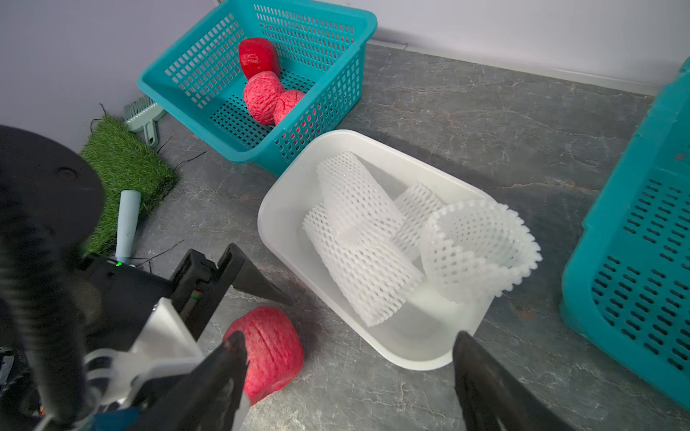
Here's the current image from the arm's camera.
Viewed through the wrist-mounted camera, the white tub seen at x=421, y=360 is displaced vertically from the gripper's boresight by ten centimetres down.
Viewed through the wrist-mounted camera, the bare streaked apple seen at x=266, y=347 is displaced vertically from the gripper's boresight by twelve centimetres down.
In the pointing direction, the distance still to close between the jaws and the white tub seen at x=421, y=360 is six centimetres.
